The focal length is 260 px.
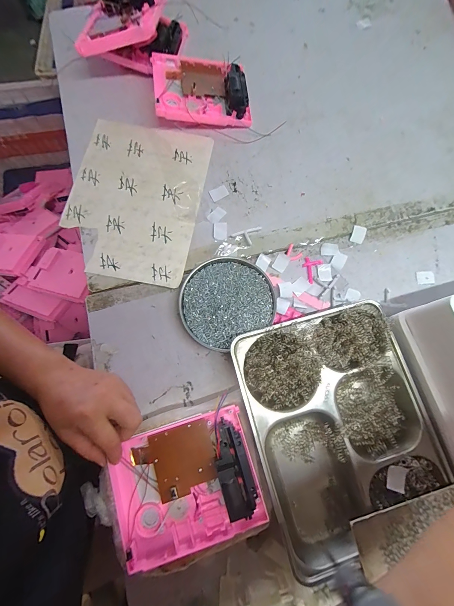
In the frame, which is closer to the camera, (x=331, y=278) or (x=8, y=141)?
(x=331, y=278)

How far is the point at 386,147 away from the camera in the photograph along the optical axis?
46.3cm

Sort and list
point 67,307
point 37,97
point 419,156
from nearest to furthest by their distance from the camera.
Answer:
point 419,156
point 67,307
point 37,97

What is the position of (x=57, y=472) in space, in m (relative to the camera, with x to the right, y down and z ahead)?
(-0.168, 0.168, 0.259)

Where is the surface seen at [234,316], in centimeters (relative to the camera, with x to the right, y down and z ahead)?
(1.0, 2.0, 38.0)

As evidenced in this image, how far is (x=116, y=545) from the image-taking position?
292 millimetres

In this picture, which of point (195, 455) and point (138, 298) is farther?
point (138, 298)

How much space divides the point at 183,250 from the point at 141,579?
0.426m

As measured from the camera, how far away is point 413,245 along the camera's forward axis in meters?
0.423

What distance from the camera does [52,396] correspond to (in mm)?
292

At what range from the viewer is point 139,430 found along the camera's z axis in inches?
12.52

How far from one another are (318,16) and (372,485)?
2.747ft

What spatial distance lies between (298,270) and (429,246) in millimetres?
219

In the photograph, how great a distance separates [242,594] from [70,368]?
34.8cm

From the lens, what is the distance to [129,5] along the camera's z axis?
0.452 metres

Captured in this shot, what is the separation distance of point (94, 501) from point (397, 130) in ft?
2.410

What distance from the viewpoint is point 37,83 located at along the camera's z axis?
78.9 centimetres

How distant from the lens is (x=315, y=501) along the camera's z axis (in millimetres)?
338

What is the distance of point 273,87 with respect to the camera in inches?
19.03

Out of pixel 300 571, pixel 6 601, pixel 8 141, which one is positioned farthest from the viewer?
pixel 8 141

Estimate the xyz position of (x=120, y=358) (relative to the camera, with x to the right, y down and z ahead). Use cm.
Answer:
(-15.3, 8.0, 37.7)

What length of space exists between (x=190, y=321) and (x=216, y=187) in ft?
0.751

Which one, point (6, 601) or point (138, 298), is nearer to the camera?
point (6, 601)
